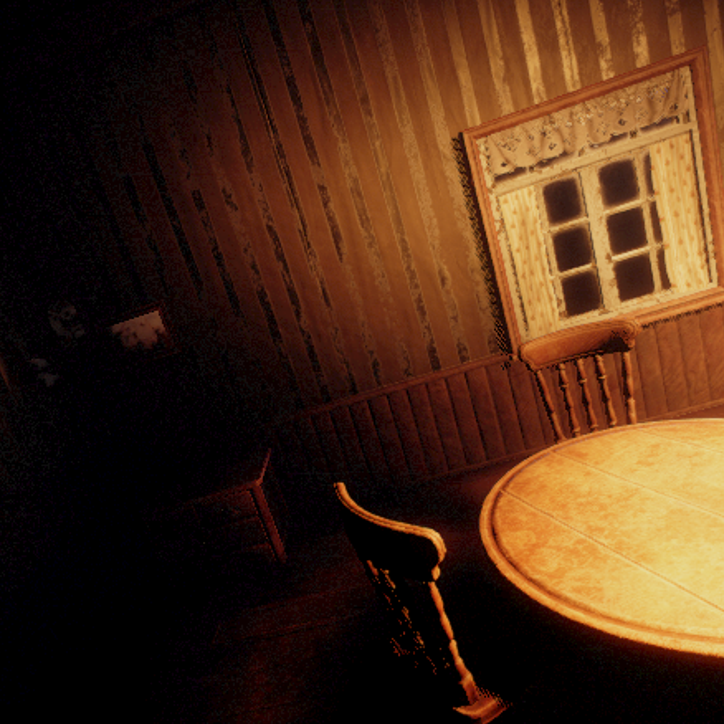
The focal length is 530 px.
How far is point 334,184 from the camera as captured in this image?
12.7ft

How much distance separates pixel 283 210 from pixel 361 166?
63 cm

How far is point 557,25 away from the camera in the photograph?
372 centimetres

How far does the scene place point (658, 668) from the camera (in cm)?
222

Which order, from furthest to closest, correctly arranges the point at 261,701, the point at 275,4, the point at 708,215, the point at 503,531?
1. the point at 708,215
2. the point at 275,4
3. the point at 261,701
4. the point at 503,531

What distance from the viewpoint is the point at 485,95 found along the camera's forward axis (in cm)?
379

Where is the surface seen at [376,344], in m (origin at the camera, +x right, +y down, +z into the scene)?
(0.09, -0.13, 4.13)

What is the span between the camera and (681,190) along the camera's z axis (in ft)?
13.0

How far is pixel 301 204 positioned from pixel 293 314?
81 cm

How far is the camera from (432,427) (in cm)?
426

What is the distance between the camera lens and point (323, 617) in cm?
305

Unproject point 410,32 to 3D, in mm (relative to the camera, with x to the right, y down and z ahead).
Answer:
(300, -2177, 3679)

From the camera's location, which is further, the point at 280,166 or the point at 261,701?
the point at 280,166

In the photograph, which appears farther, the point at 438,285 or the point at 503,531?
the point at 438,285

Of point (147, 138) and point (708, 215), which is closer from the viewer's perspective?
point (147, 138)

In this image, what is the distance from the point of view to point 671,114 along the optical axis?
12.5 ft

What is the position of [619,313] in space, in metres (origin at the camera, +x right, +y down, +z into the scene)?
(1.84, -0.34, 4.11)

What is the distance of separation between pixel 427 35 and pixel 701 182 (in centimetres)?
211

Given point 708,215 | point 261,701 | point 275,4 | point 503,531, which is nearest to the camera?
point 503,531

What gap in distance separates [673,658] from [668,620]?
0.10 meters

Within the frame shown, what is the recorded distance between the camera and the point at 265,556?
3699mm

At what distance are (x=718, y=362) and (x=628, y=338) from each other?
1825 millimetres

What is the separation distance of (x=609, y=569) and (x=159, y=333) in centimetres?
338
